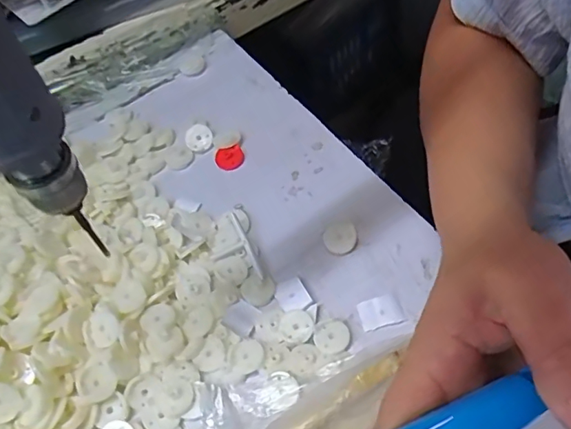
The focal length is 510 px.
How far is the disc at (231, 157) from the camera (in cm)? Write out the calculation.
Edges: (214, 157), (245, 157)
True size ≈ 2.5 cm
Apparent size = 245 − 214 = 31 px
Distance from the camera = focal length × true size ÷ apparent size = 510 × 2.5 ÷ 31 = 41.1 cm
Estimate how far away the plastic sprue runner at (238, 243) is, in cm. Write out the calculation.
Edges: (233, 210), (262, 278)
True size ≈ 5.3 cm
Apparent size = √((262 − 233)² + (278 − 210)²) = 74 px
Distance from the camera = focal length × true size ÷ apparent size = 510 × 5.3 ÷ 74 = 36.5 cm
